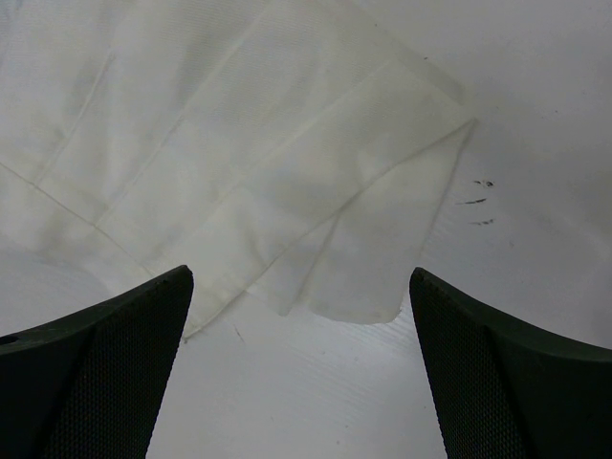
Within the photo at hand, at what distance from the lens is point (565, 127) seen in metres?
0.189

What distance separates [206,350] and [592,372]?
24.5 cm

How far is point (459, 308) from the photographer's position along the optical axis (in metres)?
0.099

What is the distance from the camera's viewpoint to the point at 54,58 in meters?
0.194

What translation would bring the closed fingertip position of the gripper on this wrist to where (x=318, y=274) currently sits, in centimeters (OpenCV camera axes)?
(0.8, 1.0, 8.1)

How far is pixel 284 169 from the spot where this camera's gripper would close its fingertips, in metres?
0.078

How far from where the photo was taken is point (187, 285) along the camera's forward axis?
0.146m

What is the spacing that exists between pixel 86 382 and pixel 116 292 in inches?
7.18

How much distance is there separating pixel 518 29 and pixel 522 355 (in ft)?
0.554

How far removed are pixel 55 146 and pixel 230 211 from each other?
106 mm

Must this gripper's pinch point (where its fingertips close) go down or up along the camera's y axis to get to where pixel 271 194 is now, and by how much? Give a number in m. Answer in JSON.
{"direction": "up", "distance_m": 0.037}

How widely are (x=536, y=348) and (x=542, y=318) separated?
0.190 meters

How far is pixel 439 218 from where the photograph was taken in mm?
211

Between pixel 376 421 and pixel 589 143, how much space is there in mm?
223

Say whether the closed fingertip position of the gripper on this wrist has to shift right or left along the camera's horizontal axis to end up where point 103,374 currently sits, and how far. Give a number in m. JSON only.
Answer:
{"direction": "left", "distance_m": 0.044}

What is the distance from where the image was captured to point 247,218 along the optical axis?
0.721 feet

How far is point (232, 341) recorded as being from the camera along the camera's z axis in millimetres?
254

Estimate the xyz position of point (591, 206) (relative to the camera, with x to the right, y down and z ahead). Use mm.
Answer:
(151, -11, 202)

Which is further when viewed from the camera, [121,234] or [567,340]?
[121,234]

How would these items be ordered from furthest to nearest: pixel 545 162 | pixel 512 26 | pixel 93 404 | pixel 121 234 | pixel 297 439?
pixel 297 439 → pixel 121 234 → pixel 545 162 → pixel 512 26 → pixel 93 404

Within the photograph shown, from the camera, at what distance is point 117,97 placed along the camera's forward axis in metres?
0.200

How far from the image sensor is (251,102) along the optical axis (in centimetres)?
19.6

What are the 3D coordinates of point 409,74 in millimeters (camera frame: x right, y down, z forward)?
(47, -76, 185)

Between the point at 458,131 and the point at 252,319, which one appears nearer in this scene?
the point at 458,131

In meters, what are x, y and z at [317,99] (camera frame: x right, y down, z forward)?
(0.002, -0.065, 0.193)

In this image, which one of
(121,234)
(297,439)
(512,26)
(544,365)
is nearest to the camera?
(544,365)
